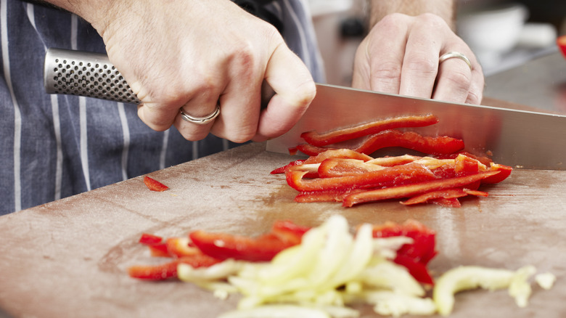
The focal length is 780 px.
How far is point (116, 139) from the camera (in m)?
0.508
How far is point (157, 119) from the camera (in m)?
0.433
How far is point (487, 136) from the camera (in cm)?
46.6
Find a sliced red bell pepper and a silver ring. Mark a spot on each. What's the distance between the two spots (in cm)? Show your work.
Sliced red bell pepper: at (413, 189), depth ~ 42.0 cm
Silver ring: at (200, 118), depth ~ 43.1 cm
Difference across the image ~ 12.2 cm
Depth difference = 43.1 - 42.0 = 1.1 cm
Total distance = sqrt(difference across the image**2 + depth difference**2) = sqrt(12.2**2 + 1.1**2) = 12.2 cm
